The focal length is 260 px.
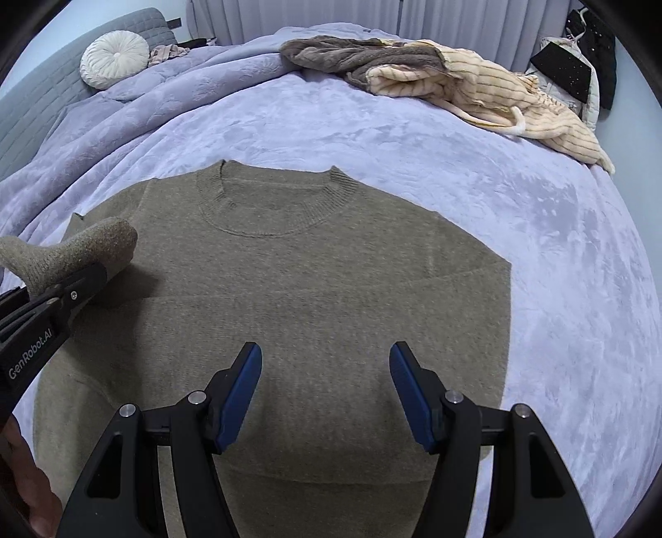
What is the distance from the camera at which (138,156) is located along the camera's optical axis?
30.2 cm

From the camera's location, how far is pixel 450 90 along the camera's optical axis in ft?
1.013

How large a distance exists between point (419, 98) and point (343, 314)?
411mm

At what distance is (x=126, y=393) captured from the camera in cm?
14.6

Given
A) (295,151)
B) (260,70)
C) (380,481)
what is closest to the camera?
(380,481)

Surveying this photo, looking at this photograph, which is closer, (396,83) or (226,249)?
(226,249)

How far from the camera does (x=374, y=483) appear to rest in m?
0.119

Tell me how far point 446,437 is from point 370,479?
0.312 feet

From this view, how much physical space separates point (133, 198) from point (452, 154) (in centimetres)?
39.2

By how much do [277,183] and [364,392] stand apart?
203 millimetres

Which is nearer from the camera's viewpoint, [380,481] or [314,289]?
[380,481]

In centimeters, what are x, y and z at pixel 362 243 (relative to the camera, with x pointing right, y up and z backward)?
(3.1, 3.2, -20.0)

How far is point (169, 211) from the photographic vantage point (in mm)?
228

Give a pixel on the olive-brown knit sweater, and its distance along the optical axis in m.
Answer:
[315,290], 0.184 m

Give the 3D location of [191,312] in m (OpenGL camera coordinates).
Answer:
(-0.103, -0.022, -0.179)

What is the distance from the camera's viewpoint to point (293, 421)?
0.143 meters

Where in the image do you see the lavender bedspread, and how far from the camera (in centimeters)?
[538, 232], 20.5 centimeters

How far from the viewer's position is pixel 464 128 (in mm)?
279

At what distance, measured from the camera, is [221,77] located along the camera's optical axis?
0.357 m
